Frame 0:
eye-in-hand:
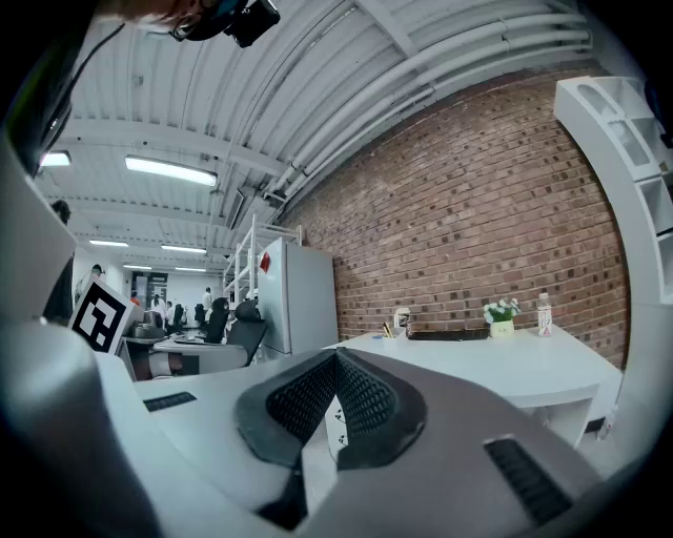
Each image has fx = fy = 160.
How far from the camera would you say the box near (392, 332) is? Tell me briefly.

3 ft, roughly.

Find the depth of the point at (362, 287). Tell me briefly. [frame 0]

4 ft.

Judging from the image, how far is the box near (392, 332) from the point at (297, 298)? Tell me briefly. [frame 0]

Estimated: 2 ft.

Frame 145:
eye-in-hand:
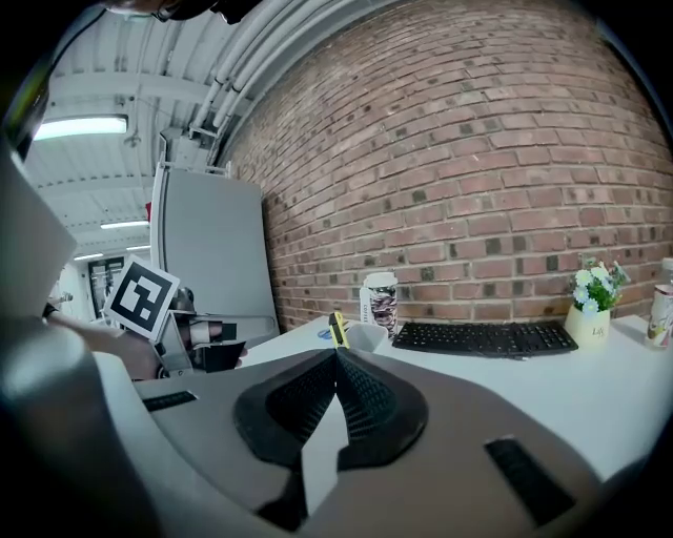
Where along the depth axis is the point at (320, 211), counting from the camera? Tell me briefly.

Close to 2 ft.

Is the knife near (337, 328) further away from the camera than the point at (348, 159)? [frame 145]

no

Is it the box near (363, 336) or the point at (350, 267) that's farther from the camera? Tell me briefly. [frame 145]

My answer is the point at (350, 267).

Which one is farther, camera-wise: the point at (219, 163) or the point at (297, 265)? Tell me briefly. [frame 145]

I'd go with the point at (219, 163).

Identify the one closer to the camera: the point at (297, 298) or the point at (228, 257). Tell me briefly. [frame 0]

The point at (297, 298).

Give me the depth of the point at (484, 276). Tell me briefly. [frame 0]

Close to 2 ft.

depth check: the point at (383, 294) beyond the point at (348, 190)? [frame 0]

no

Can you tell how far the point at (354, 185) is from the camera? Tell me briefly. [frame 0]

I'd estimate 5 ft.

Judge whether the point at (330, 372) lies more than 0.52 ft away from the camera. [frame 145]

no

